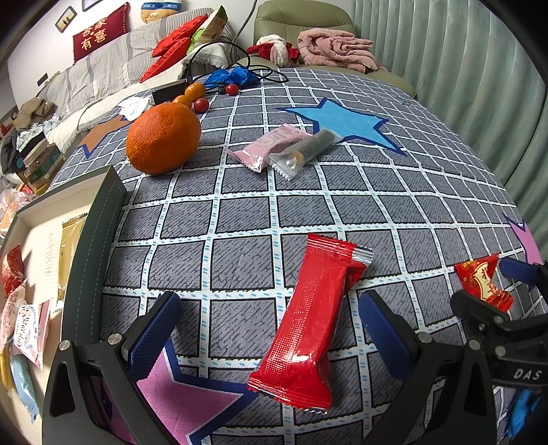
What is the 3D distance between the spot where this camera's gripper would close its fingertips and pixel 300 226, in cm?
4.5

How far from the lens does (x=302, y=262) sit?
113 mm

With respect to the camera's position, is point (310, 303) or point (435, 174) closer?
point (310, 303)

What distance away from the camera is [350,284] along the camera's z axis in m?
0.107

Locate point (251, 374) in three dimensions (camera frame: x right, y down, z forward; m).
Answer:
(-0.008, 0.065, 0.082)

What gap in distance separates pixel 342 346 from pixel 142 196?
188 millimetres

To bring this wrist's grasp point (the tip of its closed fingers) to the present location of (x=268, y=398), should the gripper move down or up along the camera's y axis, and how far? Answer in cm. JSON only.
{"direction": "down", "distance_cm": 4.6}

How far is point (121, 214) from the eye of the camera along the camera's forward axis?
0.151 meters

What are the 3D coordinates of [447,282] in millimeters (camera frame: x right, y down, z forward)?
(130, 35, 111)

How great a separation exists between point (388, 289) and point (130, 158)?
220 mm

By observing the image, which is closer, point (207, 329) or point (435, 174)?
point (207, 329)

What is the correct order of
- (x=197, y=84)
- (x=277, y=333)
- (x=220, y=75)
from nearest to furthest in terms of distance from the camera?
(x=277, y=333) → (x=197, y=84) → (x=220, y=75)

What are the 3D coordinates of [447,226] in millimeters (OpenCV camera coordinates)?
(157, -7, 137)

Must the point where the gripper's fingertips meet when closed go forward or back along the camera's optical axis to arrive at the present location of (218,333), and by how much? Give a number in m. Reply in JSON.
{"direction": "back", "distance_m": 0.030}

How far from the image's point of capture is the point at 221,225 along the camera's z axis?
140mm

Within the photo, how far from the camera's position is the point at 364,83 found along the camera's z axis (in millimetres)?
385

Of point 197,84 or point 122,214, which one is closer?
point 122,214

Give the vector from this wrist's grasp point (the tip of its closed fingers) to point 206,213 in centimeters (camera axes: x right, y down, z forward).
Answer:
(-4.5, -5.0, 1.7)

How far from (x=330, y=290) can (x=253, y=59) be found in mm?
1119

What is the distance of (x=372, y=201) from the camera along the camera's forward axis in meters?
0.152

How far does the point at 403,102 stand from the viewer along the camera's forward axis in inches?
13.15

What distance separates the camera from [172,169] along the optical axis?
173 millimetres

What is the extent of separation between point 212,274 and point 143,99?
39.5 cm

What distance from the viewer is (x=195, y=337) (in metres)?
0.099

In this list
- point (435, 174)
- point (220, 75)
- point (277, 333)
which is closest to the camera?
point (277, 333)
